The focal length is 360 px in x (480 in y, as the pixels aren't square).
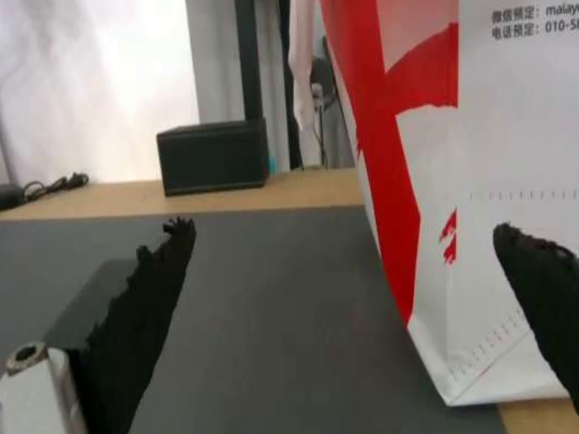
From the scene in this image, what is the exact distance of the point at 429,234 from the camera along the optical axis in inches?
7.89

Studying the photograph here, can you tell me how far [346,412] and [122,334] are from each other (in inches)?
6.86

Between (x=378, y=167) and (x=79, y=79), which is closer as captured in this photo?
(x=378, y=167)

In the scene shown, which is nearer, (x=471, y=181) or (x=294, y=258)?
(x=471, y=181)

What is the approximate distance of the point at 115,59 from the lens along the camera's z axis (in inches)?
34.36

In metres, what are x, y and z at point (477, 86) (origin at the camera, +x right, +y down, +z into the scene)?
(0.095, -0.050, 0.176)

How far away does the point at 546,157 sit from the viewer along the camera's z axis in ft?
0.564

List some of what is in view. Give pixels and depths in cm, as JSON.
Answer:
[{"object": "dark mat", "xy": [254, 320], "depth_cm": 32.4}, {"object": "black tissue box", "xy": [213, 156], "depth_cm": 71.3}, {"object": "bag", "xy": [533, 152], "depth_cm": 17.3}]

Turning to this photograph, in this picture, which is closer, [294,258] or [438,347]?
[438,347]

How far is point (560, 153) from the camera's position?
0.170 metres

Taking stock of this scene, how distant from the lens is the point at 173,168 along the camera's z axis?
0.720 m

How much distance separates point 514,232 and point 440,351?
0.120 metres

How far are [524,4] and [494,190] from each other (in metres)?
0.068

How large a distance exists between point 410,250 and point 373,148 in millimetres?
56

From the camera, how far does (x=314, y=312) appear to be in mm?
321

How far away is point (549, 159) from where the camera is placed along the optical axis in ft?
0.564

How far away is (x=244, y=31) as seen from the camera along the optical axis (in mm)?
915

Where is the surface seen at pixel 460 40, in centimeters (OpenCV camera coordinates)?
(8.6, -6.7, 17.6)
